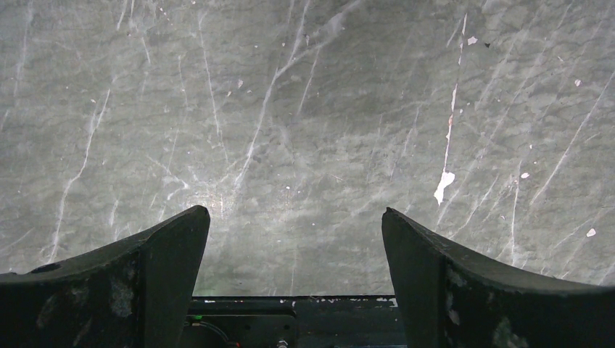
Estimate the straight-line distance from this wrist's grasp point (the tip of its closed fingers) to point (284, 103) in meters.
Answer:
0.15

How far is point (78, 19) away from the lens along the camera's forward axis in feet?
0.81

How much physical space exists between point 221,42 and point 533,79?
281 mm

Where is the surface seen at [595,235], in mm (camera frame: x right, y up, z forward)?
(307, -63, 329)

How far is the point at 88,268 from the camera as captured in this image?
0.07 metres

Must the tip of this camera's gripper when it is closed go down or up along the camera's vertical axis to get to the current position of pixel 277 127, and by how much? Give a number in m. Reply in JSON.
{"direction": "up", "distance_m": 0.061}

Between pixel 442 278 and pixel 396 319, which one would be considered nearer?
pixel 442 278

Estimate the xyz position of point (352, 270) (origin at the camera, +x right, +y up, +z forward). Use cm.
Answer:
(4.8, -9.7, 32.2)

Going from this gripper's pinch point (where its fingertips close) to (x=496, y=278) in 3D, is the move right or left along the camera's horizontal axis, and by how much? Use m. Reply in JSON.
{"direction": "right", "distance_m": 0.048}

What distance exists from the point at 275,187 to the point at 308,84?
0.10 metres

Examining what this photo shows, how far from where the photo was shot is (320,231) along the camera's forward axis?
0.31 m

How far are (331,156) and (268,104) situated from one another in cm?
7.3

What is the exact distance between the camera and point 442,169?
30.0 centimetres

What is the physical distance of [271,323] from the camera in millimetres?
322

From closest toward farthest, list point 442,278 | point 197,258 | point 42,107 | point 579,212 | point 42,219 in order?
point 442,278, point 197,258, point 42,107, point 42,219, point 579,212

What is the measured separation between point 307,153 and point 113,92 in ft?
0.57

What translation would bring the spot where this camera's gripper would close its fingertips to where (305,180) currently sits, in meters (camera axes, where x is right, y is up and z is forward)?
(0.005, 0.014, 0.145)

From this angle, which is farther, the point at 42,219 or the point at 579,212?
the point at 579,212

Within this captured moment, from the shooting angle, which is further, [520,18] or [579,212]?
[579,212]

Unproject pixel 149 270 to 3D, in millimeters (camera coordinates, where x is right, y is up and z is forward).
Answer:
(-47, -28, 93)

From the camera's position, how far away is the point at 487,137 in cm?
29.5

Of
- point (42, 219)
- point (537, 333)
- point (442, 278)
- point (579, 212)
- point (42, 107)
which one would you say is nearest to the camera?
point (537, 333)

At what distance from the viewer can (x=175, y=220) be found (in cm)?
11.8

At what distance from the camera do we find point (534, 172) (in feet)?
1.01

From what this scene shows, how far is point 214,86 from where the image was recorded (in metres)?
0.27

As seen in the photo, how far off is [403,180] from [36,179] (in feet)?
1.11

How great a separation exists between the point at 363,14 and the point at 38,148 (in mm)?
305
